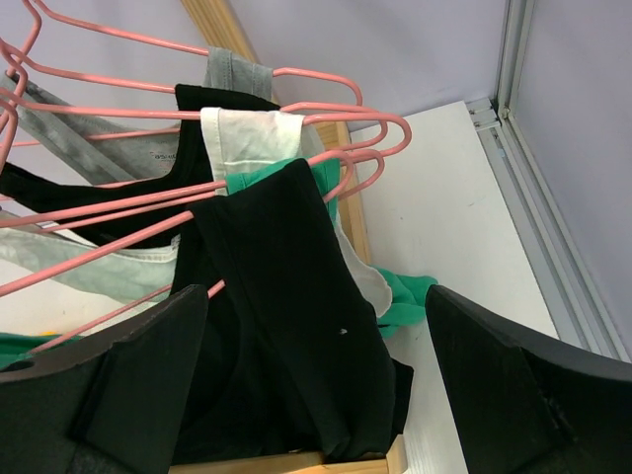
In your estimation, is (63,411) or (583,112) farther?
(583,112)

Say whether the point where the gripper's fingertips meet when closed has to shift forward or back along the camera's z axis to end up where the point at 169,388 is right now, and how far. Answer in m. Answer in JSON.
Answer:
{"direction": "back", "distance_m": 0.038}

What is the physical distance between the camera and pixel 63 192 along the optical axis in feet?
1.12

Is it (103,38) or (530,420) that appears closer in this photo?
(530,420)

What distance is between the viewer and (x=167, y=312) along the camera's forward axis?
0.365 feet

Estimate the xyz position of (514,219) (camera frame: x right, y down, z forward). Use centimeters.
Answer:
(30.1, -3.3, 59.4)

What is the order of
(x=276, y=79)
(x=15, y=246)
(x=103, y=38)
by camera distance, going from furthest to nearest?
(x=276, y=79), (x=103, y=38), (x=15, y=246)

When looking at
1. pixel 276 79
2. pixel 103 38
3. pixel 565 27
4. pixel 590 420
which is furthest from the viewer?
pixel 276 79

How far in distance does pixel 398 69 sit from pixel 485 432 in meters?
0.64

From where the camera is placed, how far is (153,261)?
0.37 metres

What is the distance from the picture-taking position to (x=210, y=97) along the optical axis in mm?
250

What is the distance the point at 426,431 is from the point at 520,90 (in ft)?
1.86

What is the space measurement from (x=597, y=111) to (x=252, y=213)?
45.0 centimetres

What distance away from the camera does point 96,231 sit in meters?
0.36

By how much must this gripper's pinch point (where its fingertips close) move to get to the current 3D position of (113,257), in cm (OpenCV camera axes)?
(-19.8, -0.4, 22.1)

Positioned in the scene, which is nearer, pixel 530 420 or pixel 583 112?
pixel 530 420

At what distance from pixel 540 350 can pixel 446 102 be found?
0.71 m

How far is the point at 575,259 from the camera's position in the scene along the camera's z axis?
0.57 m

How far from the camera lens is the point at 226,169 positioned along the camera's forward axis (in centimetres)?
24.0

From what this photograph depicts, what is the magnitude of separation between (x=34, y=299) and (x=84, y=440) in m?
0.93

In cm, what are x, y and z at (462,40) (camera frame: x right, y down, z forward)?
(22.4, -31.5, 60.2)

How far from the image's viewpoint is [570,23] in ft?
1.50

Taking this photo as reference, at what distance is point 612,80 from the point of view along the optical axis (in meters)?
0.41

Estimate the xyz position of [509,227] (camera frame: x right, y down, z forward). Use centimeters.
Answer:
(28.6, -2.1, 58.1)

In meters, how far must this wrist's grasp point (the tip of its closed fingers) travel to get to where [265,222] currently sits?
0.09

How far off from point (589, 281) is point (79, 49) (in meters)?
0.80

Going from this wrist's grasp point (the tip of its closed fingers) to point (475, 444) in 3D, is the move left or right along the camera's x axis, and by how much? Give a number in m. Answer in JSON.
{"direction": "right", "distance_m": 0.044}
